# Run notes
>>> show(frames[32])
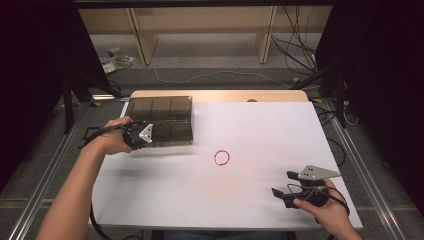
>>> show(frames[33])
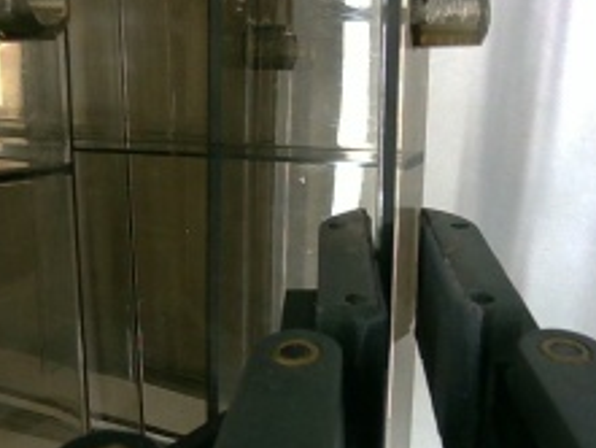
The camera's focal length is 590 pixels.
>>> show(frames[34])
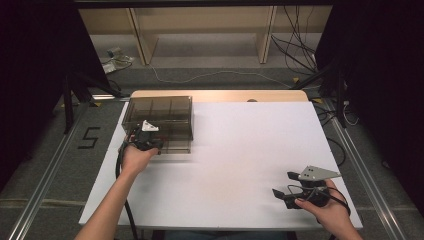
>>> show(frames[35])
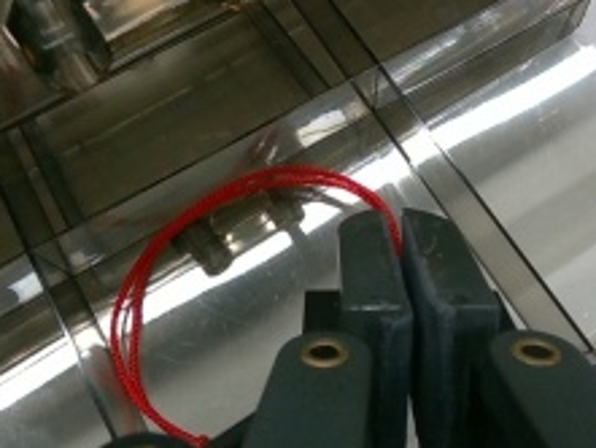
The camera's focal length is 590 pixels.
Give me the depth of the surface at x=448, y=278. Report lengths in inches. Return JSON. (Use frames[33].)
{"estimate_in": 3.2}
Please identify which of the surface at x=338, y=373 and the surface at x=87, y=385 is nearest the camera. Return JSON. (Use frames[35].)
{"estimate": "surface at x=338, y=373"}
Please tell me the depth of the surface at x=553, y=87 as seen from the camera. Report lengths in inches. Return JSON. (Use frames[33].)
{"estimate_in": 5.1}
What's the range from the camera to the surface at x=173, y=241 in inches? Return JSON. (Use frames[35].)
{"estimate_in": 6.2}
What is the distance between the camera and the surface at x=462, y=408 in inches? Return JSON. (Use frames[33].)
{"estimate_in": 2.9}
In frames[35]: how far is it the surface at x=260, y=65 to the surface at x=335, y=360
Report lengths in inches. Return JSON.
{"estimate_in": 5.0}
